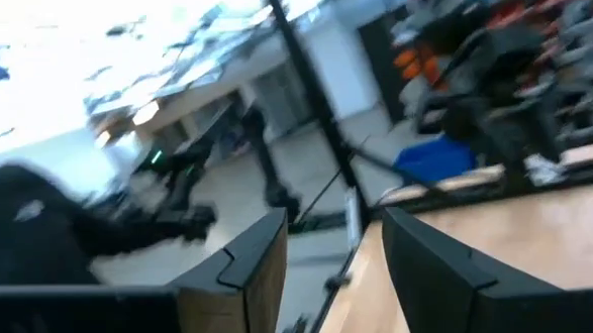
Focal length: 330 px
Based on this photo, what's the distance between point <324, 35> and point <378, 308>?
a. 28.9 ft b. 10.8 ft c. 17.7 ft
c.
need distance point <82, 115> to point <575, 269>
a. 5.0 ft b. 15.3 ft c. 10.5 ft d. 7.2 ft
b.
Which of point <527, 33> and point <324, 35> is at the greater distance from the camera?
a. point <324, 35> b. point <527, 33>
a.
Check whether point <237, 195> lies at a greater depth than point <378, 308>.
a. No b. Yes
b.
